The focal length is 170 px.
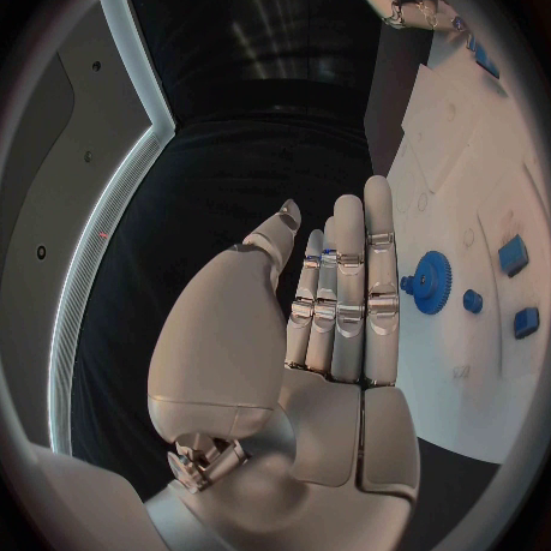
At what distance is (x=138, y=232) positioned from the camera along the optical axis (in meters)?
0.798

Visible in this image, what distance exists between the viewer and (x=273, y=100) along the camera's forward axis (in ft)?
3.485

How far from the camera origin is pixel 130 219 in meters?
0.858

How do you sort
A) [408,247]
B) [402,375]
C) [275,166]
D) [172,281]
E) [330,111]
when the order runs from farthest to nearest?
1. [330,111]
2. [275,166]
3. [172,281]
4. [408,247]
5. [402,375]

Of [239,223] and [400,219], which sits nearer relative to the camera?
[400,219]

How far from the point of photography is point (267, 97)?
105.1cm

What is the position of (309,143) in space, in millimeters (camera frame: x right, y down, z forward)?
(218, -678, 899)

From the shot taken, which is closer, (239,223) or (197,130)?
(239,223)

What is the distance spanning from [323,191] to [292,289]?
442 millimetres

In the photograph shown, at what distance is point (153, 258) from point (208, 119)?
1.214 m

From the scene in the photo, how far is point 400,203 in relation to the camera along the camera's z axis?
9.80 inches

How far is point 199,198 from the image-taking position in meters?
0.808

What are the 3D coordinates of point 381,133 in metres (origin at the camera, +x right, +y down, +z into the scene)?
(0.335, -0.357, 0.373)

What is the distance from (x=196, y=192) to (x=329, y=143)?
2.860ft

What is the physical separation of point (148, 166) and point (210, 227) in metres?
1.063

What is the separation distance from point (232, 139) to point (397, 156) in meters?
1.098

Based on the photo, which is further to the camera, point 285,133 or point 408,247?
point 285,133

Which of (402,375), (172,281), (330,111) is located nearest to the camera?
(402,375)

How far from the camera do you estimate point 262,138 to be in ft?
3.127

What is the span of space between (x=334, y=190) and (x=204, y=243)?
0.665 m

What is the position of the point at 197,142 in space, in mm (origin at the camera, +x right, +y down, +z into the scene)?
(-633, -869, 1060)

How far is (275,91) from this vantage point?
100.0 centimetres

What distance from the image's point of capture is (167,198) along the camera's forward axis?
85.6 cm
